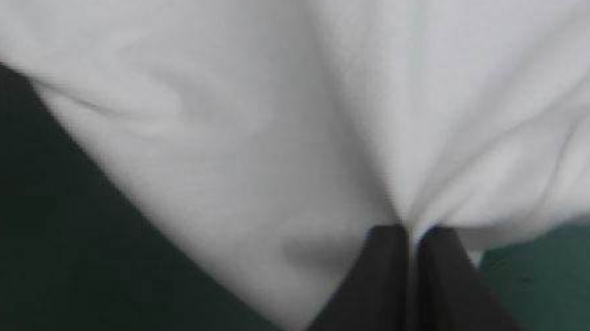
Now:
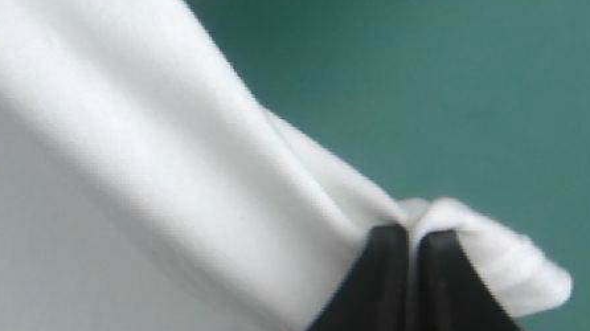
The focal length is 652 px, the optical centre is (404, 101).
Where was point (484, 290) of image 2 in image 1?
on the gripper
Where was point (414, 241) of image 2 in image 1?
on the gripper
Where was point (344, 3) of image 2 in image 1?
out of view
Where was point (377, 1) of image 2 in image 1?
out of view
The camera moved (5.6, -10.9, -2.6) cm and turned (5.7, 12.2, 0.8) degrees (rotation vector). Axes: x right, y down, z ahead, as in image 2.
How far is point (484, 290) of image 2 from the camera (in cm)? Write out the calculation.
Match in image 1: it moves with the camera, so can't triangulate
Estimated depth ≈ 9.5 cm
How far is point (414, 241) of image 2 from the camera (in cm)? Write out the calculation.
Match in image 1: it moves with the camera, so can't triangulate
Estimated depth ≈ 11.0 cm
